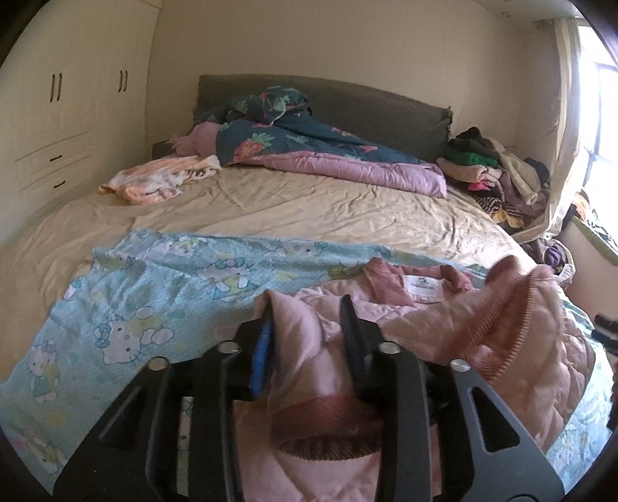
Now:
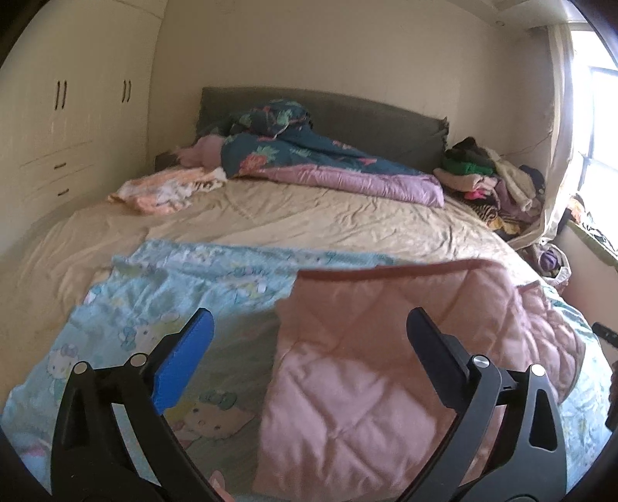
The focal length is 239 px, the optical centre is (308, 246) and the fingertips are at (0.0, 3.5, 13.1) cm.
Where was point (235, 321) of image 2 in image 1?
[212, 318]
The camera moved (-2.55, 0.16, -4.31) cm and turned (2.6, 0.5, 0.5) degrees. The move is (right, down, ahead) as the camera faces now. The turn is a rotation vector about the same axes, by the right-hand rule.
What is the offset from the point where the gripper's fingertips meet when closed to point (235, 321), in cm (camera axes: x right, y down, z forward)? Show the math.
Match in image 1: (212, 318)
Lens distortion: too large to triangulate
Depth: about 34.4 cm
Right of the camera: about -11.3 cm
Down from the camera: about 11.7 cm
From the fingertips = (right, down, depth) - fingertips = (-11.3, 11.7, 34.4) - (0.0, 3.5, 13.1) = (-11.3, 8.2, 21.3) cm
Would closing now pinch that exact spot? no
